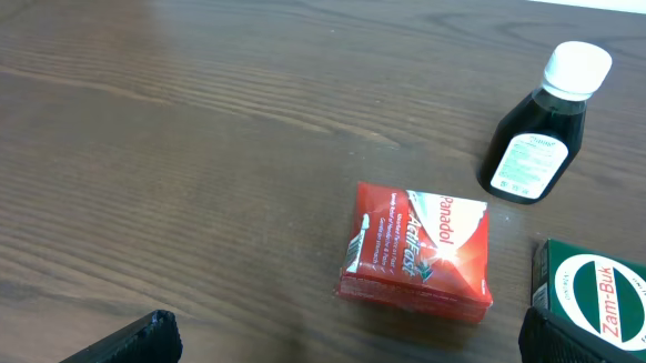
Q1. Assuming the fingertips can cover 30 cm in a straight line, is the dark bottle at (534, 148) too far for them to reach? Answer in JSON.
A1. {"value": false}

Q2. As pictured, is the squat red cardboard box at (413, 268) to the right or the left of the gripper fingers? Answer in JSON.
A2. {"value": "right"}

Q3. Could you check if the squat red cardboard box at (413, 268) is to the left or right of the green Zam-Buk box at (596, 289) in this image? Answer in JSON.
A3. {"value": "left"}

